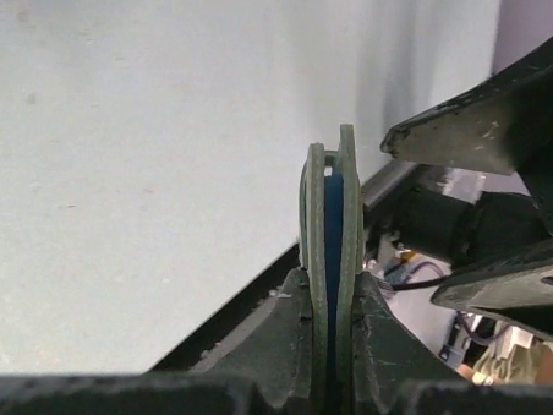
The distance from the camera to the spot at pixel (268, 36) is 29.5 centimeters.
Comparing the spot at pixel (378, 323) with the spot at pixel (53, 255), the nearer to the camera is the spot at pixel (378, 323).
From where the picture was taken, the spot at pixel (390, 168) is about 47.7 centimeters away.
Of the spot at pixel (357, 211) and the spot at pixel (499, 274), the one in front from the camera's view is the spot at pixel (357, 211).
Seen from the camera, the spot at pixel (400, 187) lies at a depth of 49.2 centimeters.
